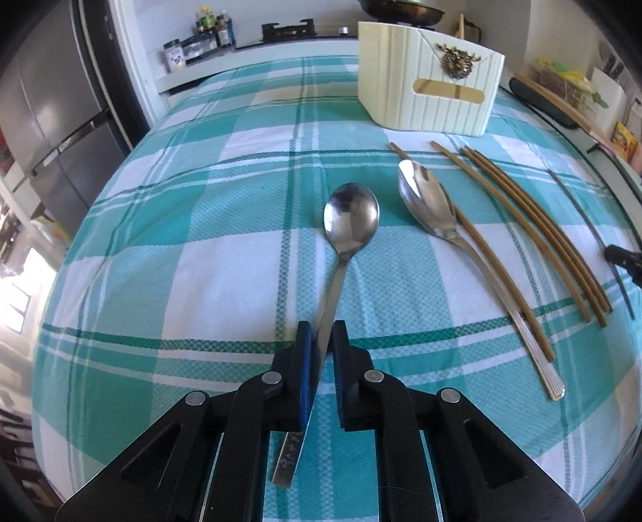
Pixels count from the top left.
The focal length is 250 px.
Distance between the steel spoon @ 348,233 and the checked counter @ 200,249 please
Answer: 4.1 inches
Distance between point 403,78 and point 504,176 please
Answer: 5.6 inches
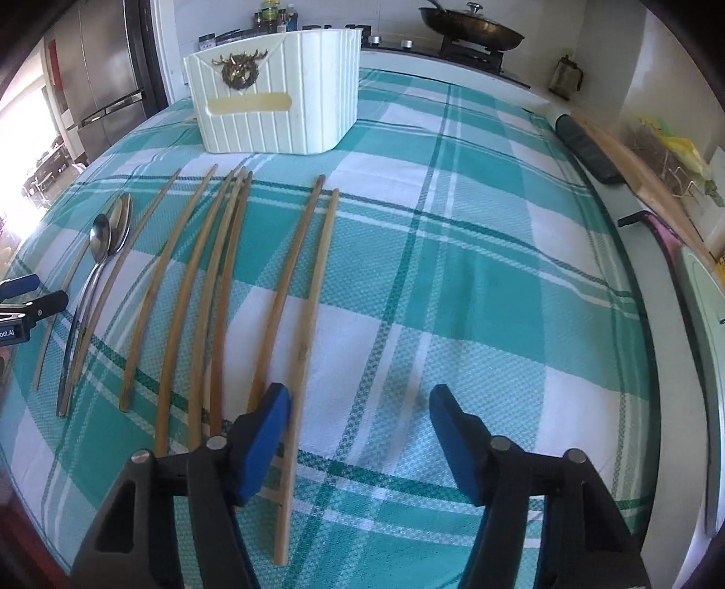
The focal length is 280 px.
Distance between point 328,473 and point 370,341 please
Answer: 2.7 inches
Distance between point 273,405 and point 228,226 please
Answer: 5.6 inches
